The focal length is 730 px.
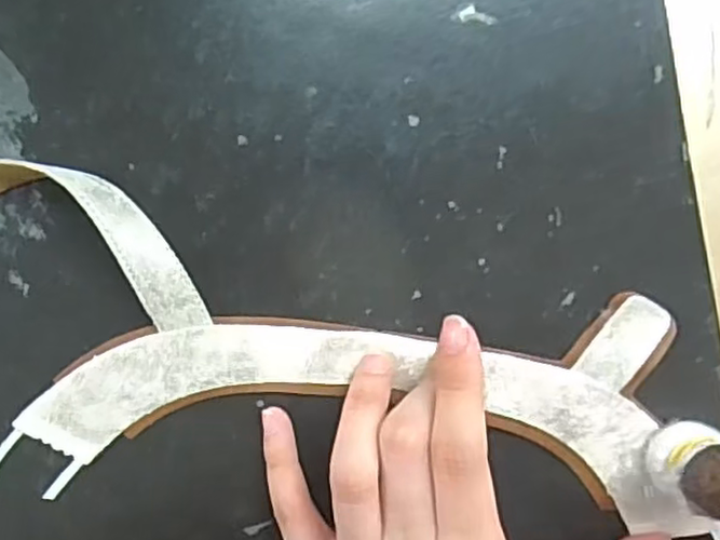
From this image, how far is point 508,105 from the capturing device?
258 millimetres

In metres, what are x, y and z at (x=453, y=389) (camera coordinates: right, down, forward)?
(0.028, 0.037, 0.229)

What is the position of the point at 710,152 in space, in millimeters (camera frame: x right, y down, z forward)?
(125, -42, 289)

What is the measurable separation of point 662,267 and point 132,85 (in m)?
0.192

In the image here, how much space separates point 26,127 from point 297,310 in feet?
0.378

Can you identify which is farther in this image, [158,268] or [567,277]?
[567,277]

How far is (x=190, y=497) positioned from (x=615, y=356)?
16.0 cm

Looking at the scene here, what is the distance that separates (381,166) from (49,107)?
117mm

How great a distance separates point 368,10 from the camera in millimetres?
250

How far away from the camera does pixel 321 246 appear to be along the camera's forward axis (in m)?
0.259

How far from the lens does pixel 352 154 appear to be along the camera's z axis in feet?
0.838

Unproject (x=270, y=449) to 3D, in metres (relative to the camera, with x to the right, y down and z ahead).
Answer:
(-0.032, 0.064, 0.256)

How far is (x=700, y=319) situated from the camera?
0.886 ft

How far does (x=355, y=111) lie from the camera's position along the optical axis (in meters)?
0.253

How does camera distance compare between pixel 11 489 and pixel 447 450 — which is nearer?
pixel 447 450

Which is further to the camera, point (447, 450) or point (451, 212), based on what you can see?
point (451, 212)

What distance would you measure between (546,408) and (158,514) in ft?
0.484

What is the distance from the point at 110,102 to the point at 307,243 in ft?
0.276

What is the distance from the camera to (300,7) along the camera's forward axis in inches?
9.76

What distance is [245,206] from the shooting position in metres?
0.254

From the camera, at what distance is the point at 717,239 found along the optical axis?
293 mm
